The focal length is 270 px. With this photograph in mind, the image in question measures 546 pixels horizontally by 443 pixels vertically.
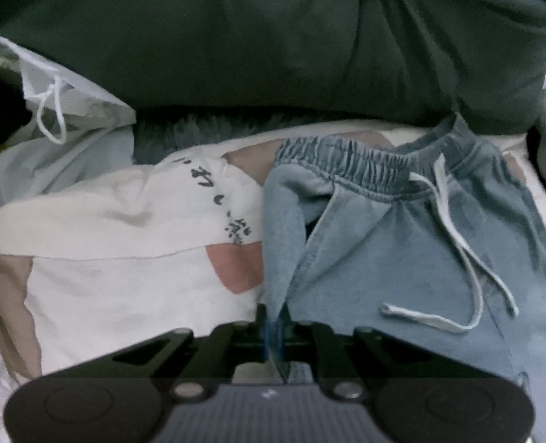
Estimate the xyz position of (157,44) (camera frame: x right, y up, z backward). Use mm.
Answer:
(-86, 137, -161)

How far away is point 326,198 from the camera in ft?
0.602

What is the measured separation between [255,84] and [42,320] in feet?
0.824

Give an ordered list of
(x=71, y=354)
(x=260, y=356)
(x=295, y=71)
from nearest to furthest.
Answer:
1. (x=260, y=356)
2. (x=71, y=354)
3. (x=295, y=71)

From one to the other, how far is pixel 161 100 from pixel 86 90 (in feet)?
0.256

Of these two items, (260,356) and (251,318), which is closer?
(260,356)

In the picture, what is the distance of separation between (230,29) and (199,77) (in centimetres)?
5.2

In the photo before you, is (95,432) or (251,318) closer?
(95,432)

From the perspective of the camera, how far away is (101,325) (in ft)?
0.434

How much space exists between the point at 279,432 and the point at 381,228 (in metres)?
0.198

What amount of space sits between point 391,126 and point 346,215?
206 millimetres

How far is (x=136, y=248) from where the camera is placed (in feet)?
0.539

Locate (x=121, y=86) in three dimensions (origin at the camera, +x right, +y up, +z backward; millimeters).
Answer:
(-124, 115, -179)

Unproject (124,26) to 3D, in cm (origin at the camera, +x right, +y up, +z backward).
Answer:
(-10.7, 14.7, -13.8)

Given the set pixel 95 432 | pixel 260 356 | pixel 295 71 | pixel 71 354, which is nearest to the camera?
pixel 95 432

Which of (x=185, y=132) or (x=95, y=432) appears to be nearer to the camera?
(x=95, y=432)

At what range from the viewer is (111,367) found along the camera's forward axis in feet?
0.185

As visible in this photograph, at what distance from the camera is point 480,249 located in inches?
9.17

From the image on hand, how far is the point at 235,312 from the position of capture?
170mm

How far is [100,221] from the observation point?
15.5cm

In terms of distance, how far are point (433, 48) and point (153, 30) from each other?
0.277 m

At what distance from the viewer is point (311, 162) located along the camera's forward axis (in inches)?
7.06

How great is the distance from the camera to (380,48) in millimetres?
214
